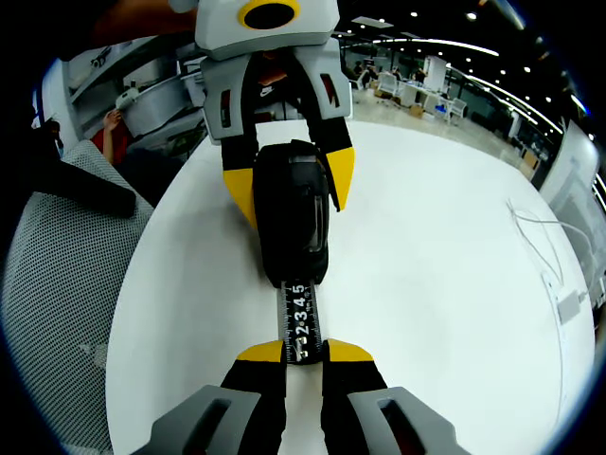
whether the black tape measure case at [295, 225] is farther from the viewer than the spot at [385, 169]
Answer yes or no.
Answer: No.
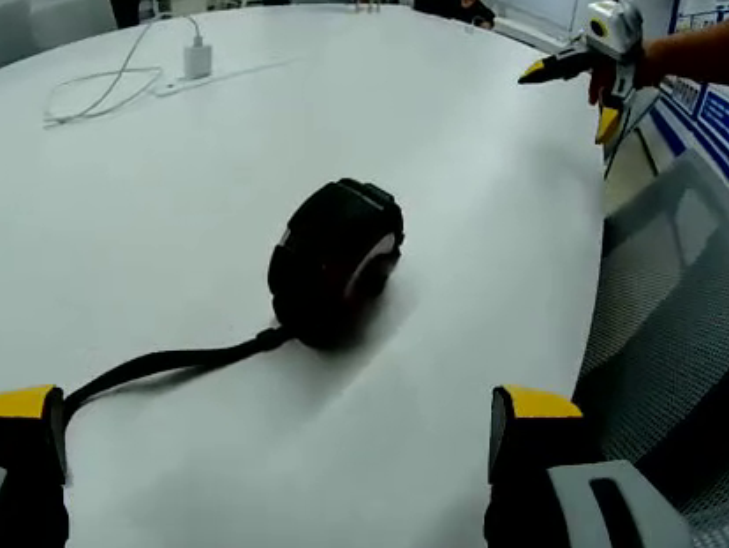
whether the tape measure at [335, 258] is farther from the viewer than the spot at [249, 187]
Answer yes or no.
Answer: No.
